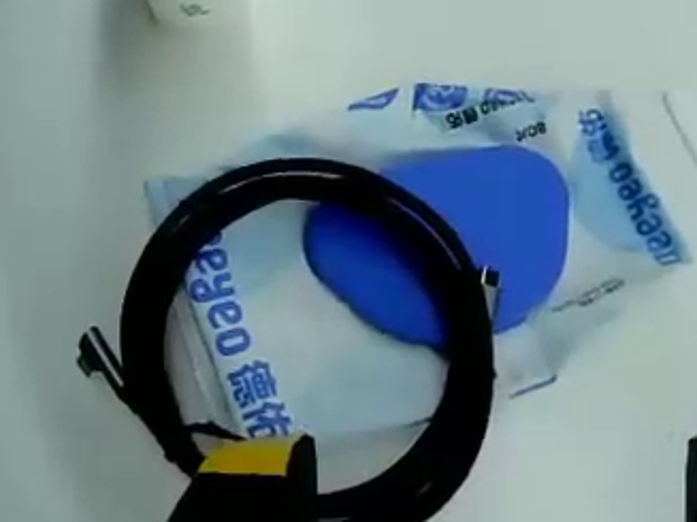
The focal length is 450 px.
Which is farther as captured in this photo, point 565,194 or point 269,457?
point 565,194

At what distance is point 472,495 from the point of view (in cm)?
16.7

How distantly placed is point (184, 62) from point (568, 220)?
19.4 centimetres

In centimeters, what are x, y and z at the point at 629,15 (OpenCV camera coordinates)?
(18.2, -17.4, 23.3)

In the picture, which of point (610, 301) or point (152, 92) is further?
point (152, 92)

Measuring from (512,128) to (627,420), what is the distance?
0.502ft

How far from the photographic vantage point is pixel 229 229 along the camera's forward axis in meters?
0.16

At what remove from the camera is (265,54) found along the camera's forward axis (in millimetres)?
197

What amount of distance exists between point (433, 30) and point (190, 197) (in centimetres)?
14.8

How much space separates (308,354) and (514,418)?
9.1cm

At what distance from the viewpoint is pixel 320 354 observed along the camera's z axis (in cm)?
16.3

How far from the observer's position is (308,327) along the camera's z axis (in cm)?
16.5

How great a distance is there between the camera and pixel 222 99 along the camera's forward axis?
0.627 feet

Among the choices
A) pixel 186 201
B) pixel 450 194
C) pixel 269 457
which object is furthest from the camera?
pixel 450 194

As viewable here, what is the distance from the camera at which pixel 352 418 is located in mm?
158

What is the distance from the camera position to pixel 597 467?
6.79 inches

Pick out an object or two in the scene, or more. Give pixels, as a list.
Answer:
- clear pouch (410, 256)
- black cable (314, 346)

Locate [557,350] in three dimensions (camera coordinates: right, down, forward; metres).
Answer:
(0.079, 0.036, 0.159)
